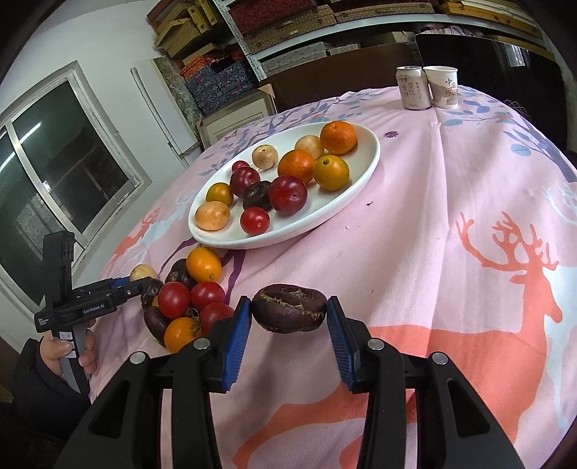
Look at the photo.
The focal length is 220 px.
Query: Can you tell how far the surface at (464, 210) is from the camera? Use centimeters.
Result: Approximately 14 cm.
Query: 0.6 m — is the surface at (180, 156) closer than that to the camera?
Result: No.
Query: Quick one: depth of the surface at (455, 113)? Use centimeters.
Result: Approximately 26 cm.
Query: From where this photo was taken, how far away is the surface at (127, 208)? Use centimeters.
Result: Approximately 108 cm.
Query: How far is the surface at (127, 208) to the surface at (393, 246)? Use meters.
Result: Approximately 1.43 m.
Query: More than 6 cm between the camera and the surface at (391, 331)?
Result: Yes.
